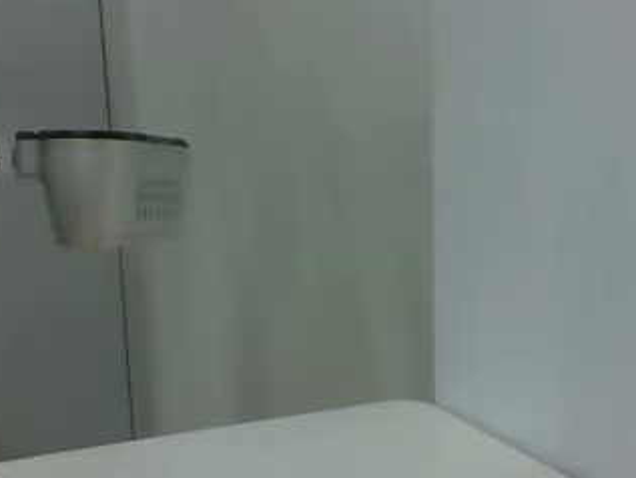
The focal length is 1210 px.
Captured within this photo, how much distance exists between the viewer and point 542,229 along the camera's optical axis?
0.798 meters

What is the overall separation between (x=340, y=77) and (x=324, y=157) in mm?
104

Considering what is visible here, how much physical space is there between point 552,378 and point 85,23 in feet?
4.689

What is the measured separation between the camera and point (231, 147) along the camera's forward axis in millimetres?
1635

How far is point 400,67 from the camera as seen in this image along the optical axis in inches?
48.48

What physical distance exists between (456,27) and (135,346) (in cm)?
136.4

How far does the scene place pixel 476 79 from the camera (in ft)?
2.790

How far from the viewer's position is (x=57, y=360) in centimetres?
212.7

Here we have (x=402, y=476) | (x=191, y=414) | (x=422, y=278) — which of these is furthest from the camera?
(x=191, y=414)

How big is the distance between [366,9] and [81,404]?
113.0cm

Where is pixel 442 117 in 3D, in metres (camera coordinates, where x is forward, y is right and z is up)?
(0.898, 0.091, 0.089)

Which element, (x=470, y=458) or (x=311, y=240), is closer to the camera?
(x=470, y=458)

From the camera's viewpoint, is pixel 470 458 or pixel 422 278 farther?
pixel 422 278

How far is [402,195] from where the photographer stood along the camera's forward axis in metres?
1.259

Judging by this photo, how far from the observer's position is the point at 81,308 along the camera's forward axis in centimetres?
212.3

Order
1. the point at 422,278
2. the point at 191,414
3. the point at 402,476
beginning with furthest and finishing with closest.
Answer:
the point at 191,414 → the point at 422,278 → the point at 402,476

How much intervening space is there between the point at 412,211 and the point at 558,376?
1.540 feet

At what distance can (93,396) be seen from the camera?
7.085 feet

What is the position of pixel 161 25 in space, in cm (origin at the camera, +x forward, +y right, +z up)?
(180.5, -23.1, 31.5)

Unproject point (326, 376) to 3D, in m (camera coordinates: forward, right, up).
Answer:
(1.469, 0.010, -0.167)

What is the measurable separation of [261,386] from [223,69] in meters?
0.430

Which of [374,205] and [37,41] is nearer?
[374,205]

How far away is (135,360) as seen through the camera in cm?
213.3
